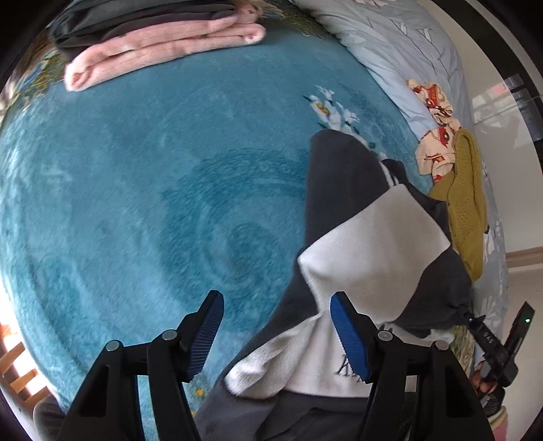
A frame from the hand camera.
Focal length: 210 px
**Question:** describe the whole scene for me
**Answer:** A wrist or gripper camera looks down at a bed with a blue swirl-patterned cover. A dark and white garment lies loosely in front of the black gripper fingers, and folded dark and pink cloths sit at the top left. A mustard cloth and an orange-and-cream patterned cloth are off to the right, with part of another black gripper at the right edge.

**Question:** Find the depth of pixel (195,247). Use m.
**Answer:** 0.18

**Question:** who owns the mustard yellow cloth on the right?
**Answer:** can't tell from the photo

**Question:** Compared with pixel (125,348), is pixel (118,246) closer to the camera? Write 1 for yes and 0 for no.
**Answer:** 0

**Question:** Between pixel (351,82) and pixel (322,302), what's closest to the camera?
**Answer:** pixel (322,302)

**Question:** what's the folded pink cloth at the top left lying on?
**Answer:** the blue patterned bedspread

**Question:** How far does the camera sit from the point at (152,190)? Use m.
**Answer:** 0.17

